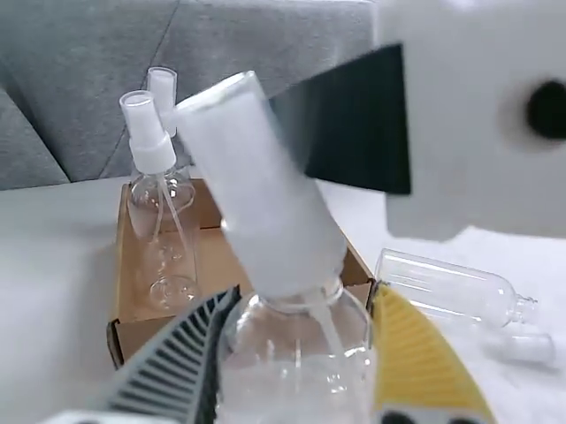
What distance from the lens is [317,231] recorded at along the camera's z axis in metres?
0.12

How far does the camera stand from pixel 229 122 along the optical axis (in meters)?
0.11

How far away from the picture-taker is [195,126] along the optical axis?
113mm

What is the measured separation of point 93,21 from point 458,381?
384 millimetres

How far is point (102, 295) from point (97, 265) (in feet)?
0.12

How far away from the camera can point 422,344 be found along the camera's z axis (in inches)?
4.78

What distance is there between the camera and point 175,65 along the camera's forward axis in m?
0.40

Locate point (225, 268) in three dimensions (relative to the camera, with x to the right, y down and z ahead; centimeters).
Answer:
(-4.6, 4.3, 31.3)

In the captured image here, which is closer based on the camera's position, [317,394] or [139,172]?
[317,394]

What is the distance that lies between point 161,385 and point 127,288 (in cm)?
15.5

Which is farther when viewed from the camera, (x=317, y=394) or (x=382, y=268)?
(x=382, y=268)

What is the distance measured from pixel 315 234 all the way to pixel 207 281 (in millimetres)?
195

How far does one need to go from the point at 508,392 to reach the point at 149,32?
397 millimetres

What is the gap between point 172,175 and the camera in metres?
0.24

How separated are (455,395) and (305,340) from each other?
0.04 metres

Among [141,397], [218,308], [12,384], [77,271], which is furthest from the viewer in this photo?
[77,271]

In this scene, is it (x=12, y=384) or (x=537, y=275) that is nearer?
(x=12, y=384)

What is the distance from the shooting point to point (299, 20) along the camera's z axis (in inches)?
16.04

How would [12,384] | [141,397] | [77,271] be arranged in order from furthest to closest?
[77,271]
[12,384]
[141,397]

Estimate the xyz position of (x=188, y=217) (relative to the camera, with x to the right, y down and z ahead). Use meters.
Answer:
(-0.062, 0.003, 0.260)

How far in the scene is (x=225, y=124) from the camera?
0.11 metres

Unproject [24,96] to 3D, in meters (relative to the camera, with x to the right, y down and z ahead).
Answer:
(-0.238, -0.107, 0.367)

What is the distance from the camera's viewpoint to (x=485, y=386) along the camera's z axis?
0.760 feet
